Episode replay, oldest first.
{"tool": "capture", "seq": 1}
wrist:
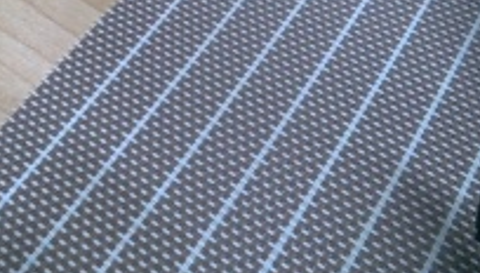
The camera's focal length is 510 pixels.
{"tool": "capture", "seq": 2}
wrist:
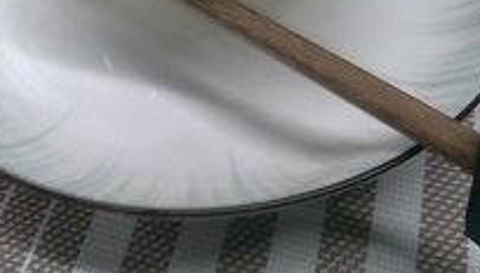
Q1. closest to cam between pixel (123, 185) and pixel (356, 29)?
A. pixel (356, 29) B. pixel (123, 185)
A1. B.

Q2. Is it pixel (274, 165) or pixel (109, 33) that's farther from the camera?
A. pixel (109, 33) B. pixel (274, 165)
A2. A.

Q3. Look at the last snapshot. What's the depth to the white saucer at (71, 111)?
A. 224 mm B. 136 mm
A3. B.

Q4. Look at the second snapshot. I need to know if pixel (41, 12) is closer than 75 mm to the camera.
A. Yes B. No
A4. B.

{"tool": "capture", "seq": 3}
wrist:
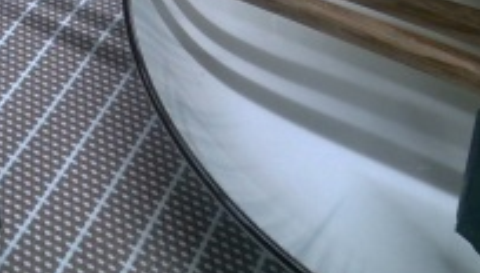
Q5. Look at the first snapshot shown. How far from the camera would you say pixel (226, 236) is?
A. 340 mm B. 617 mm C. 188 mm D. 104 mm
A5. D.

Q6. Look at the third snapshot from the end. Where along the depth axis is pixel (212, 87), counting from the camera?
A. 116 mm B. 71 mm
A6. A.

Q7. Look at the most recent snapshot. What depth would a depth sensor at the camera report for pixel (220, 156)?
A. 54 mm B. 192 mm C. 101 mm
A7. C.

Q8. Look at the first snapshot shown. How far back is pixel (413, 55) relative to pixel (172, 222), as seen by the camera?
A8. 21 mm

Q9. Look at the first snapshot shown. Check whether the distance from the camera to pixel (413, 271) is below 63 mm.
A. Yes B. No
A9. B.

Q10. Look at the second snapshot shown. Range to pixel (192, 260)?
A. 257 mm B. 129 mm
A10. B.

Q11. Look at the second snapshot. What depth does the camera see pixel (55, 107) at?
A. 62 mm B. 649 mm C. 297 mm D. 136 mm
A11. D.

